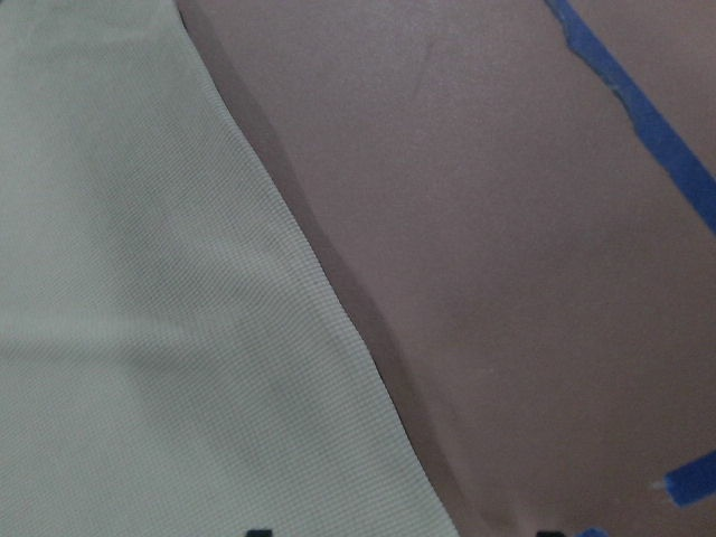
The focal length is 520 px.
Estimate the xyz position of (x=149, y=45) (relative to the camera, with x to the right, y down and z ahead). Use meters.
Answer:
(-0.102, -0.107, 0.250)

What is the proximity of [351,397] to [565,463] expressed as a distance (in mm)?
72

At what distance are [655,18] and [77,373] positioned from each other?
0.881 feet

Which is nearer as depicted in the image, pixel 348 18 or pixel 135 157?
pixel 348 18

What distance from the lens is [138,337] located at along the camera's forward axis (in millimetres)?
223

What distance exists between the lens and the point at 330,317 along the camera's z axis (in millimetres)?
189

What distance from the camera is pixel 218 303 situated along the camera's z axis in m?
0.212

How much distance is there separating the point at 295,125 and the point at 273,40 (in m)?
0.043

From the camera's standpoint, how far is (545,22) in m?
0.189

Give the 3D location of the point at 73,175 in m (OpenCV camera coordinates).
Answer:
(-0.140, -0.045, 0.252)

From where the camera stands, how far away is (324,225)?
20.4 cm

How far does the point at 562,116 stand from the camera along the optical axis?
7.14 inches

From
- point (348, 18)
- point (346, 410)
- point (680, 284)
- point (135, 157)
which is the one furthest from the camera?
point (135, 157)

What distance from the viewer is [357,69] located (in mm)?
211

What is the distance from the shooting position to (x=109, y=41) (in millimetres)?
260

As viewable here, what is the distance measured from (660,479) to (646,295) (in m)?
0.055

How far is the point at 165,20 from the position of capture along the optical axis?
249 mm

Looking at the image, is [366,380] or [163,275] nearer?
[366,380]

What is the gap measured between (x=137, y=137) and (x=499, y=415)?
0.657 ft

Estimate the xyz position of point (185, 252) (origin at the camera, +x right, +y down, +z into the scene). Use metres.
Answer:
(-0.075, -0.006, 0.222)

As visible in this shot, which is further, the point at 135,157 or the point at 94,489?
the point at 135,157

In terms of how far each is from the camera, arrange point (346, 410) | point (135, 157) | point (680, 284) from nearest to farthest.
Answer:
point (680, 284) → point (346, 410) → point (135, 157)

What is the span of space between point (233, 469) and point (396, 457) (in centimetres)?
6.6
